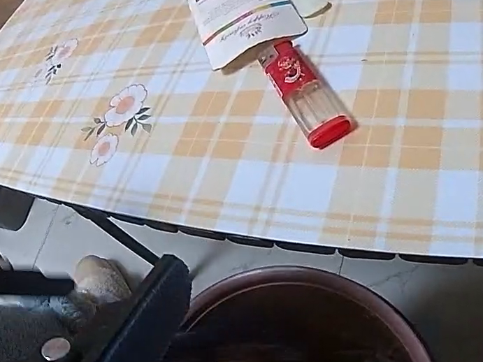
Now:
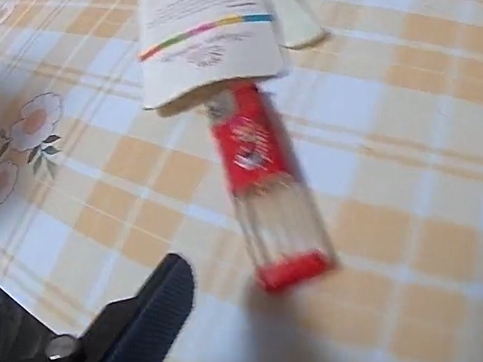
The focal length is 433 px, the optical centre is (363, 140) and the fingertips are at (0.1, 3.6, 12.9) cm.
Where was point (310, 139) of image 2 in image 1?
[328, 64]
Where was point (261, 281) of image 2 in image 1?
[310, 142]
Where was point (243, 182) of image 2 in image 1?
[291, 91]
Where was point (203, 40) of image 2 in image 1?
[247, 22]
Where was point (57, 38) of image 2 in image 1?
[127, 52]
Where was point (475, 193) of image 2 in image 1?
[440, 71]
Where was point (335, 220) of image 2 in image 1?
[352, 102]
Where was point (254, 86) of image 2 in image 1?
[287, 41]
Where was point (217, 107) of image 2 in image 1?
[265, 57]
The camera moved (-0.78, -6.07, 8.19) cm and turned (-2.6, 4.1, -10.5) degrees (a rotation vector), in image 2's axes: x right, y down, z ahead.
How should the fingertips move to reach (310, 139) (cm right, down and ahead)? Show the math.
Same point in image 1: (328, 64)
Lens distortion: small
Corrected for the turn = (328, 64) rotated by (2.6, -4.1, 10.5) degrees = (313, 35)
Disparity in y = 35 − 139 = -104 px
Pixels from centre = 35 − 140 = -105 px
Depth = (focal length × move down − pixels from centre × move ahead) ÷ disparity = (433 × (-6.07) − (-105) × 8.19) ÷ (-104) = (-2628.31 − (-859.95)) ÷ (-104) = -1768.36 ÷ (-104) = 17.0 cm
Right of the camera = (x − centre x) × depth ÷ focal length = (310 − 363) × 17.0 ÷ 433 = -2.1 cm
Down from the camera = (y − centre y) × depth ÷ focal length = (139 − 140) × 17.0 ÷ 433 = 0.0 cm
From the fingertips = (right, down, depth) − fingertips = (-2.1, 0.0, 17.0) − (0.1, 3.6, 12.9) = (-2.2, -3.6, 4.1) cm
Is that point where the fingertips would close? no
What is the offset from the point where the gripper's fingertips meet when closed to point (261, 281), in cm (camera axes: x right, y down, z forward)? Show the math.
Same point in image 1: (310, 142)
Lens distortion: noticeable, but triangulation still works here
Corrected for the turn = (310, 142) rotated by (2.6, -4.1, 10.5) degrees = (281, 110)
Disparity in y = 110 − 281 = -171 px
Pixels from centre = 110 − 140 = -30 px
Depth = (focal length × move down − pixels from centre × move ahead) ÷ disparity = (433 × (-6.07) − (-30) × 8.19) ÷ (-171) = (-2628.31 − (-245.7)) ÷ (-171) = -2382.61 ÷ (-171) = 13.9 cm
Right of the camera ≈ -3.5 cm
Down from the camera ≈ 4.8 cm
From the fingertips = (right, down, depth) − fingertips = (-3.5, 4.8, 13.9) − (0.1, 3.6, 12.9) = (-3.6, 1.2, 1.0) cm
Is that point where the fingertips would close? maybe
